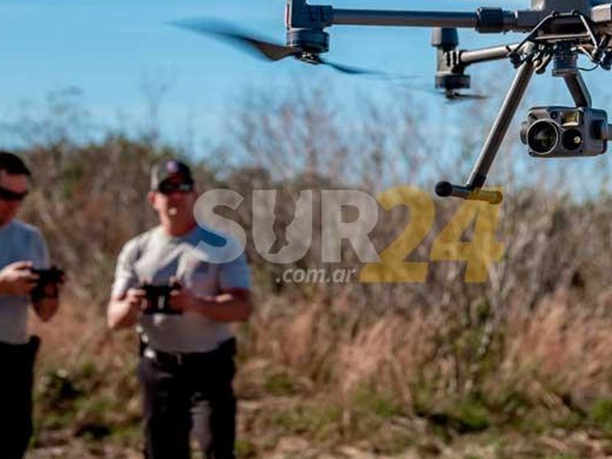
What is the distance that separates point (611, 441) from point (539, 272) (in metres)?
2.66

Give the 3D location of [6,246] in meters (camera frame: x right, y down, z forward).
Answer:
(-1.37, 0.08, 6.15)

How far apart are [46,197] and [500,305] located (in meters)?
5.23

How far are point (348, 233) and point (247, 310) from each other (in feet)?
19.7

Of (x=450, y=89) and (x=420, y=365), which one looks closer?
(x=450, y=89)

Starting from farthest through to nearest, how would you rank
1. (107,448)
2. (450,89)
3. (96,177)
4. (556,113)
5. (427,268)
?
(96,177) > (427,268) > (107,448) > (450,89) > (556,113)

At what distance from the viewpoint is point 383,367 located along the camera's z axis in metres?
10.3

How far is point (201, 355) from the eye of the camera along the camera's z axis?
5980 mm

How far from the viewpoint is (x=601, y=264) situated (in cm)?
1267

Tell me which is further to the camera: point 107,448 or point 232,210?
point 232,210

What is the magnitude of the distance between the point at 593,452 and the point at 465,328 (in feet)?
6.20

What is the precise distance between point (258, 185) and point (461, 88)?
25.5 ft

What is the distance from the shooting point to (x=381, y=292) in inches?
462

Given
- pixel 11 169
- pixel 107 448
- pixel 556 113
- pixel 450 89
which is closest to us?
pixel 556 113

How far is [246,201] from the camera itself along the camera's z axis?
1260cm

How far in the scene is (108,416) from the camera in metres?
10.3

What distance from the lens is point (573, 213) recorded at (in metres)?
12.3

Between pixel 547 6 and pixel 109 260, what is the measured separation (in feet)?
31.2

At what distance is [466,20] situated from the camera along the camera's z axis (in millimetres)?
4321

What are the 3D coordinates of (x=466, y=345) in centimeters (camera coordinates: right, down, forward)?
(128, 93, 1063)

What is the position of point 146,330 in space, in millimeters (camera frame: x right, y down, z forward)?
(-722, 456, 6051)

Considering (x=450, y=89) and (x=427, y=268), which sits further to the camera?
(x=427, y=268)

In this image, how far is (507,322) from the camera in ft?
36.7
